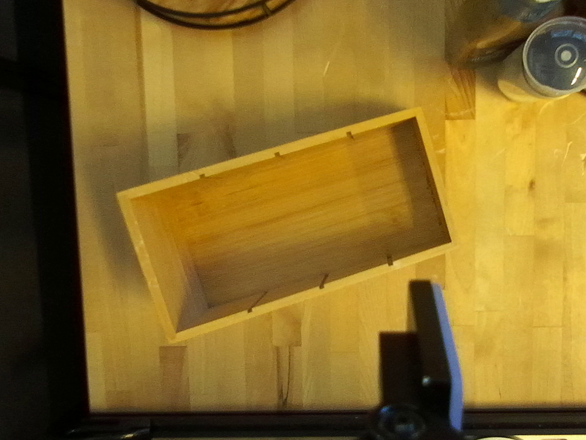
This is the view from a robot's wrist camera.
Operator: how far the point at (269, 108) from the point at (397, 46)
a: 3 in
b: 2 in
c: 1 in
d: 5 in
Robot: d
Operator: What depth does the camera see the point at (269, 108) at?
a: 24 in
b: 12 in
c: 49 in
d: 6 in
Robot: a
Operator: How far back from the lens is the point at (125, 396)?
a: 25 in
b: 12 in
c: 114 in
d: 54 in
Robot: a
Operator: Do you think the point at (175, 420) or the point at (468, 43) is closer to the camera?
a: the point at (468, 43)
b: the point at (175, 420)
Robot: a
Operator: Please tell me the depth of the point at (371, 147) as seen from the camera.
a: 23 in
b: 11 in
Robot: a
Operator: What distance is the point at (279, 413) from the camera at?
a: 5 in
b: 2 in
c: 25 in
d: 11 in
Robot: c
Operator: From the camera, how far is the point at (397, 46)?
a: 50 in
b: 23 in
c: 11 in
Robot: b
